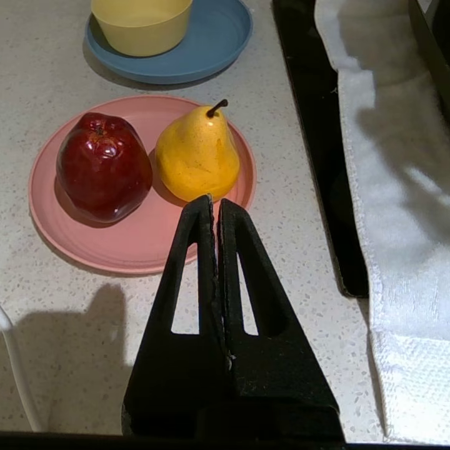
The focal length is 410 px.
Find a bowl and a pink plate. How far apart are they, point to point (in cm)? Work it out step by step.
Bowl: at (142, 33), depth: about 43.1 cm
Pink plate: at (123, 247), depth: about 32.2 cm
Gap in the image plane: about 22.4 cm
Depth gap = 43.1 - 32.2 = 10.9 cm
Total distance = sqrt(gap in the image plane^2 + depth gap^2) = sqrt(22.4^2 + 10.9^2) = 24.9 cm
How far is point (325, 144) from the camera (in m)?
0.392
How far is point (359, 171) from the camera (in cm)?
36.7
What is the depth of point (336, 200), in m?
0.356
